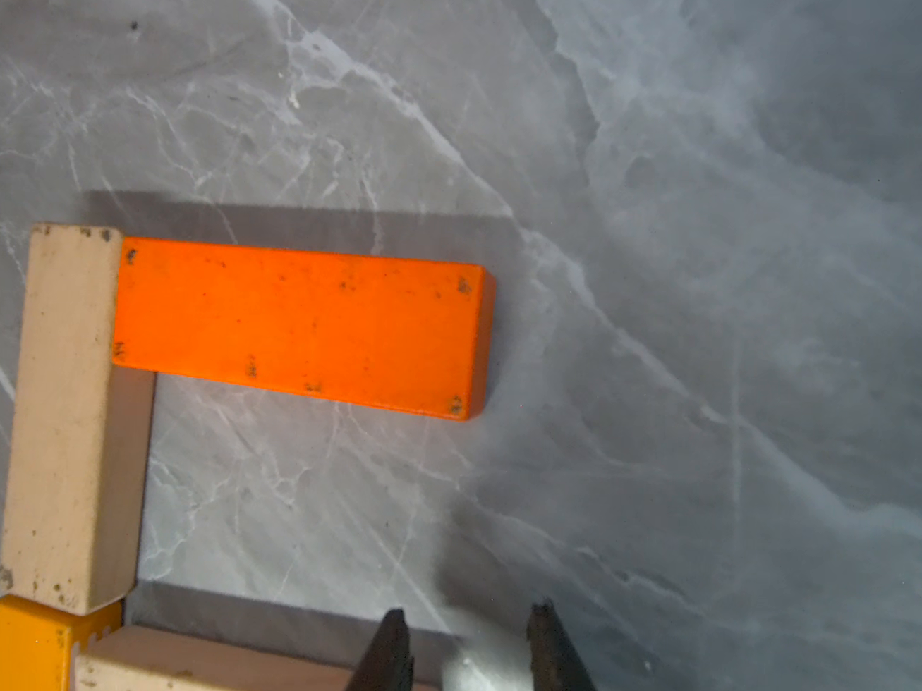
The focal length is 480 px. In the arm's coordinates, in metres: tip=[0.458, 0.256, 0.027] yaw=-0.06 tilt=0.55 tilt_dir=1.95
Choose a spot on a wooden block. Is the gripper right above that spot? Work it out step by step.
Wooden block: pixel (356, 329)
Where the gripper would land: (486, 611)
Gap right in the image ≈ -0.024 m
Gap up in the image ≈ 0.058 m
Image right, in the arm's axes = (cos(yaw), sin(yaw)) = (cos(-0.06), sin(-0.06)) = (0.998, -0.060)
Image up, in the arm's axes = (-sin(yaw), cos(yaw)) = (0.060, 0.998)
Move = gap right * image right + gap up * image up = -0.024 * (0.998, -0.060) + 0.058 * (0.060, 0.998) = (-0.020, 0.059) m
New position = tip + move = (0.458, 0.256) + (-0.020, 0.059) = (0.438, 0.315) m
Distance to move = sqrt((-0.020)^2 + 0.059^2) = 0.062 m
Lined up (within 0.02 m)? 0.062 >= 0.02, so no
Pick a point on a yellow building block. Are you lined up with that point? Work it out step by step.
Yellow building block: pixel (37, 637)
Where the gripper would land: (486, 611)
Gap right in the image ≈ -0.111 m
Gap up in the image ≈ -0.013 m
Image right, in the arm's axes = (cos(yaw), sin(yaw)) = (cos(-0.06), sin(-0.06)) = (0.998, -0.060)
Image up, in the arm's axes = (-sin(yaw), cos(yaw)) = (0.060, 0.998)
Move = gap right * image right + gap up * image up = -0.111 * (0.998, -0.060) + (-0.013) * (0.060, 0.998) = (-0.112, -0.006) m
New position = tip + move = (0.458, 0.256) + (-0.112, -0.006) = (0.346, 0.250) m
Distance to move = sqrt((-0.112)^2 + (-0.006)^2) = 0.112 m
Lined up (within 0.02 m)? 0.112 >= 0.02, so no
